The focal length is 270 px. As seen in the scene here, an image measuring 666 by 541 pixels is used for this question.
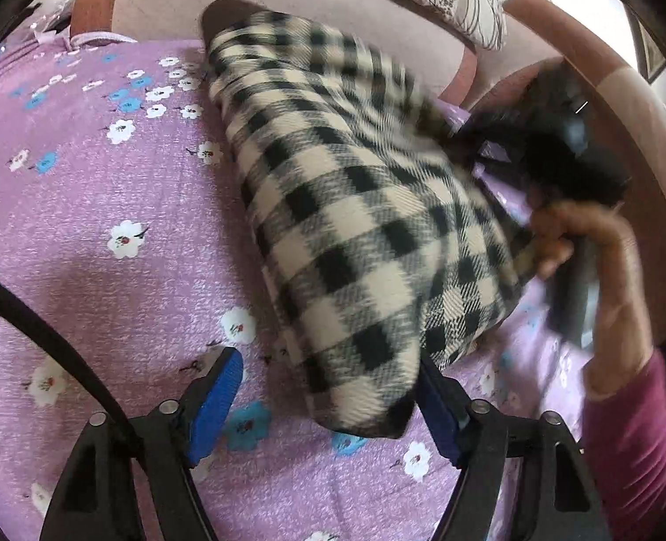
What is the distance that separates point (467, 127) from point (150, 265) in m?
0.264

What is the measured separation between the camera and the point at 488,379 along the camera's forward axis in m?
0.182

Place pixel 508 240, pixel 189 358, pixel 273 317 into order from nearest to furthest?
pixel 189 358, pixel 273 317, pixel 508 240

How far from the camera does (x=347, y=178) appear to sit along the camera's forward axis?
0.108m

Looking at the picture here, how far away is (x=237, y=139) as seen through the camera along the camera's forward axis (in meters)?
0.133

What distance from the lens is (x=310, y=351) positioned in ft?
0.326

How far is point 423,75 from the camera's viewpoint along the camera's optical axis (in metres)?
0.422

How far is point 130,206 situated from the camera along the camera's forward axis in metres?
0.118

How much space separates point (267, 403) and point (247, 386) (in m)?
0.013

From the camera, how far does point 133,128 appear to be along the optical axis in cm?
13.5

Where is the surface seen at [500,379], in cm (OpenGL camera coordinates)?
(14.7, -9.4, -18.9)

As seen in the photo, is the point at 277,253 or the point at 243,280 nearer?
the point at 277,253

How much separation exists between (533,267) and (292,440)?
201mm

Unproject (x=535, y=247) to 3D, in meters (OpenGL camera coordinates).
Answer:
(0.155, 0.019, -0.165)

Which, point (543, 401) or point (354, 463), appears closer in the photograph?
point (354, 463)

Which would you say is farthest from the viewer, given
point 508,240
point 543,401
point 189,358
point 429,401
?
point 543,401

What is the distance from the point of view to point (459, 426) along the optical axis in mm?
65

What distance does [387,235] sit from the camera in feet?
0.336

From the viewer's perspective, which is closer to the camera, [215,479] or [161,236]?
[215,479]

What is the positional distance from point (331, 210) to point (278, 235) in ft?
0.082

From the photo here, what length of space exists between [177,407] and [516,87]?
851 mm

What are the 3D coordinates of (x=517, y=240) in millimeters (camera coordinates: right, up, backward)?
(141, 24, -172)

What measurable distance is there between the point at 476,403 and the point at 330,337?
0.189 feet
